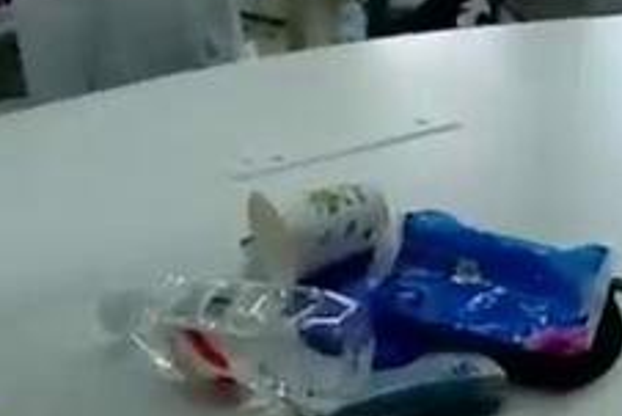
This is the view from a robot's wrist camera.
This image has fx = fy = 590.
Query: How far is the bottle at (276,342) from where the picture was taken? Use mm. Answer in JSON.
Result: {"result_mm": 332}
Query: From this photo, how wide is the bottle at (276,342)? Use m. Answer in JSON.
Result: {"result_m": 0.059}
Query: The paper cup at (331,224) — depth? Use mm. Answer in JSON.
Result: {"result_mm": 380}
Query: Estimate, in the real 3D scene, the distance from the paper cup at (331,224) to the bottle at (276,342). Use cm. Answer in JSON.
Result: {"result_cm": 8.8}
